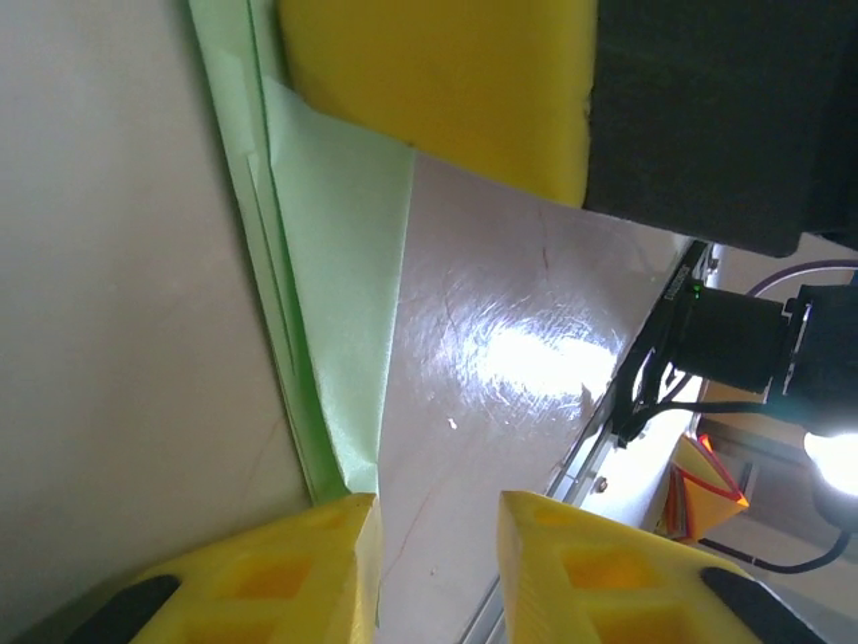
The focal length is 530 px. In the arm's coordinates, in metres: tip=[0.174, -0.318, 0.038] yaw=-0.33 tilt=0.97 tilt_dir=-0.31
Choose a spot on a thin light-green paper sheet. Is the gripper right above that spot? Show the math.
Thin light-green paper sheet: pixel (335, 269)
Going straight down, the gripper lands at: (346, 471)
Offset right in the picture ~ 0.003 m
Offset up in the picture ~ 0.041 m
Picture right, in the arm's axes = (cos(yaw), sin(yaw)) = (cos(-0.33), sin(-0.33)) = (0.946, -0.324)
Picture up, in the arm's axes = (-sin(yaw), cos(yaw)) = (0.324, 0.946)
Move = offset right * picture right + offset up * picture up = 0.003 * (0.946, -0.324) + 0.041 * (0.324, 0.946) = (0.016, 0.038) m
New position = tip + move = (0.174, -0.318) + (0.016, 0.038) = (0.190, -0.280) m
Length of the move = sqrt(0.016**2 + 0.038**2) = 0.041 m
Lined up (within 0.02 m)? 0.041 >= 0.02, so no
